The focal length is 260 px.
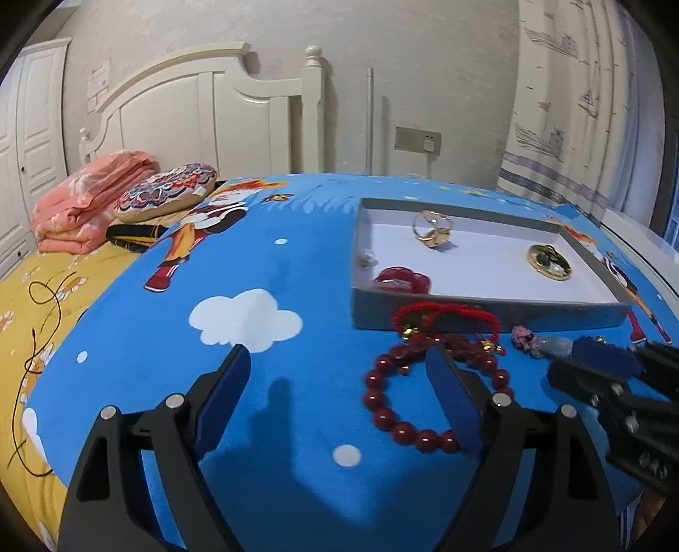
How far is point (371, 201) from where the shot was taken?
0.29 metres

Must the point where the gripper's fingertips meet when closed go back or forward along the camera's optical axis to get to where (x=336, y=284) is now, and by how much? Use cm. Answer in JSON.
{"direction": "forward", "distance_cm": 8.0}

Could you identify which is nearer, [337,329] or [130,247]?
[337,329]

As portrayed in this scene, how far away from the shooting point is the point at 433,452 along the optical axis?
100mm

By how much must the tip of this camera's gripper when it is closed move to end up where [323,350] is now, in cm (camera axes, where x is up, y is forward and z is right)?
(-0.8, 2.5, -0.9)

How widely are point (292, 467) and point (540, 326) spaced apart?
7.50 inches

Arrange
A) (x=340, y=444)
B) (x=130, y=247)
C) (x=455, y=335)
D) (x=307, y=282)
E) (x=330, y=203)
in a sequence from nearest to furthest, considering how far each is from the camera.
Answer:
1. (x=340, y=444)
2. (x=455, y=335)
3. (x=307, y=282)
4. (x=330, y=203)
5. (x=130, y=247)

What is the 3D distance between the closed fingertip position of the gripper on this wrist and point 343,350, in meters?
0.03

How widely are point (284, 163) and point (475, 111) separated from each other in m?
0.77

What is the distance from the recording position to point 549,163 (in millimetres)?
520

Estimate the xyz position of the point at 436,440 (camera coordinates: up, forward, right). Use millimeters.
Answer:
(-75, 99, 46)

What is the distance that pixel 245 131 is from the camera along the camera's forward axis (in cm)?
85.6

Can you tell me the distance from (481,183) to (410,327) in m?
1.00

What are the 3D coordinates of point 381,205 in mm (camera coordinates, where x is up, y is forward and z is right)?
(85, 289, 49)

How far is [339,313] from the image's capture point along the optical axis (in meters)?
0.18

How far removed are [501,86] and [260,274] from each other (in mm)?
1100

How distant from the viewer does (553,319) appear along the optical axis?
0.484 feet

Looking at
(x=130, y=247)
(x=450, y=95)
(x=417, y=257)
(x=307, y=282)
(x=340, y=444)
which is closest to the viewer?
(x=340, y=444)

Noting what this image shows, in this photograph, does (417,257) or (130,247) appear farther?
(130,247)

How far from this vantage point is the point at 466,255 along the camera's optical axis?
24.5 cm

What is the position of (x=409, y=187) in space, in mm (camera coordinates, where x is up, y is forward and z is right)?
(170, 450, 130)

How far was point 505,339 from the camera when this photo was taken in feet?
0.52

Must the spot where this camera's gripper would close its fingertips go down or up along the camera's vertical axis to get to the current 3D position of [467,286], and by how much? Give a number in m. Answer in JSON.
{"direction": "up", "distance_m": 0.029}

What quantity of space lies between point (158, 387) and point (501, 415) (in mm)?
174

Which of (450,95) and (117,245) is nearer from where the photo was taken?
(117,245)

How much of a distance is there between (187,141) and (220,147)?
0.603 ft

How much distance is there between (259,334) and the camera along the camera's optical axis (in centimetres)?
16.5
